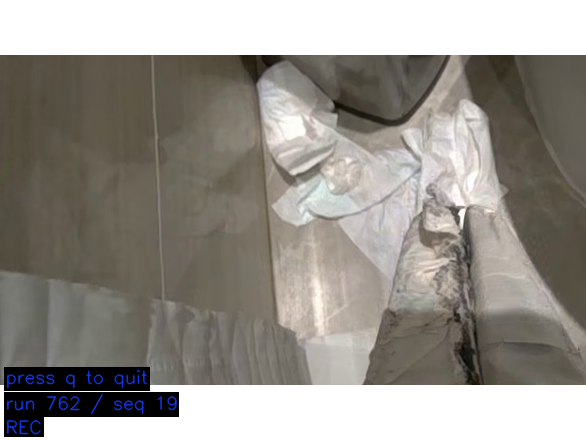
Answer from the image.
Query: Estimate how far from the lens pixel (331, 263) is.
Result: Around 705 millimeters
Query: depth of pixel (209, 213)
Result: Around 576 millimeters
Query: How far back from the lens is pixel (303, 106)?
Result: Around 740 millimeters
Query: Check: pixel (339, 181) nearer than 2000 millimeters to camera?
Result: Yes
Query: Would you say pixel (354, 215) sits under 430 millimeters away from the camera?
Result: No
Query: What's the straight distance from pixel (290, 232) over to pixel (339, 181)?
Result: Around 87 millimeters
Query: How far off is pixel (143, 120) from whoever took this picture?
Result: Around 477 millimeters
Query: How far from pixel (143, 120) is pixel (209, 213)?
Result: Around 126 millimeters
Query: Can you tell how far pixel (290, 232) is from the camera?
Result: Around 731 millimeters
